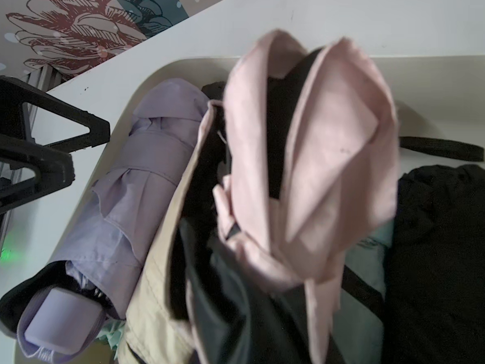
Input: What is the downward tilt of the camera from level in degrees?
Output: 59°
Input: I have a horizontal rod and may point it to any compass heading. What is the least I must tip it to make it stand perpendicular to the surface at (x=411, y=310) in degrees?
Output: 66°
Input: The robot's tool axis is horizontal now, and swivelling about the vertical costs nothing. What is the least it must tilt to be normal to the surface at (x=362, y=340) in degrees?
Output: 72°
